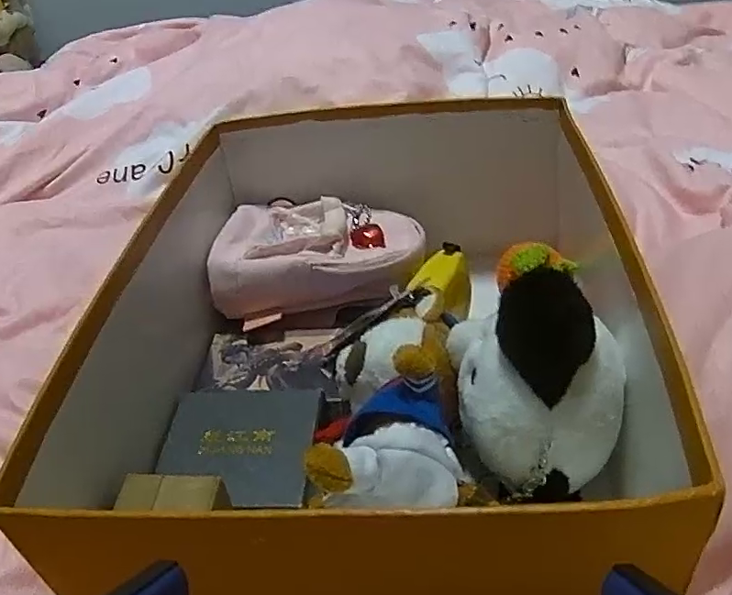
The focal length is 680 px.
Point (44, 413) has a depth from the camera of 0.218 meters.
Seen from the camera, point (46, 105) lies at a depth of 0.795 meters.
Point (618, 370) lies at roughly 0.255 meters from the camera.
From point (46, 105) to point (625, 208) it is 0.705 meters.
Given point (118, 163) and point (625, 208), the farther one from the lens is point (118, 163).
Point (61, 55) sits 1.057 meters from the camera.
